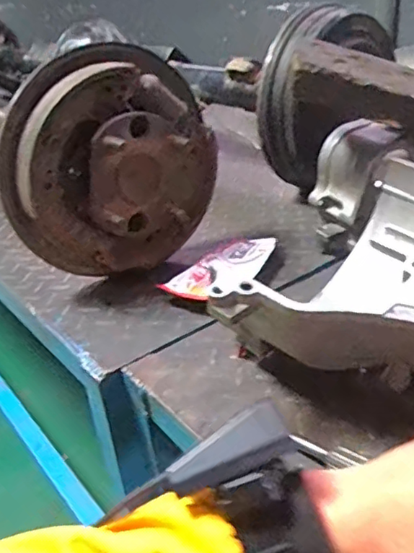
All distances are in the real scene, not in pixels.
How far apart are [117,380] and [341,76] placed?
1.243ft

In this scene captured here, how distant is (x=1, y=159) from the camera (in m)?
0.605

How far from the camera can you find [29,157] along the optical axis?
0.585 metres

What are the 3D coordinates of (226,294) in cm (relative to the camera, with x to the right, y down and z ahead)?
(1.4, 1.3, 41.8)

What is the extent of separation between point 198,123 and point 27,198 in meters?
0.242

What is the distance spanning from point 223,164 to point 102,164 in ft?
1.631

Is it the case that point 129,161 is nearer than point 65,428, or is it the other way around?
point 129,161

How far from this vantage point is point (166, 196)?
2.288 feet

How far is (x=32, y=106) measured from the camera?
0.604 meters

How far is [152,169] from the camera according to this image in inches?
25.83

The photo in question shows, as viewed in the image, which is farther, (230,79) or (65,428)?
(65,428)

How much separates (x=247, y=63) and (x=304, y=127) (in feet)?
0.731

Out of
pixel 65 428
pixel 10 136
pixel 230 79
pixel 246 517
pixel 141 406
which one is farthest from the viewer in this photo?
pixel 65 428

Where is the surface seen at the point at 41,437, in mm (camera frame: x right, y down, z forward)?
(-347, 337, 1193)

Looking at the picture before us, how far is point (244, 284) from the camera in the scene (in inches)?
16.65

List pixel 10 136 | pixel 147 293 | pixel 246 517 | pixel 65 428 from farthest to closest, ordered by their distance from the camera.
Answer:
pixel 65 428 > pixel 147 293 > pixel 10 136 > pixel 246 517

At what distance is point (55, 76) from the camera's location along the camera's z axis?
602 millimetres

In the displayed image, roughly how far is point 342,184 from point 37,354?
61.43 inches

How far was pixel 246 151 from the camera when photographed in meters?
1.078

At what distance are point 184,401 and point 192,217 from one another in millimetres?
304

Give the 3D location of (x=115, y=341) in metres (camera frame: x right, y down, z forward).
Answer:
(-0.096, 0.068, 0.602)

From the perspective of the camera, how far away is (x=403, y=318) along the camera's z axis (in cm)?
39.5

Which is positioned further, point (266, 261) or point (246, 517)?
point (266, 261)
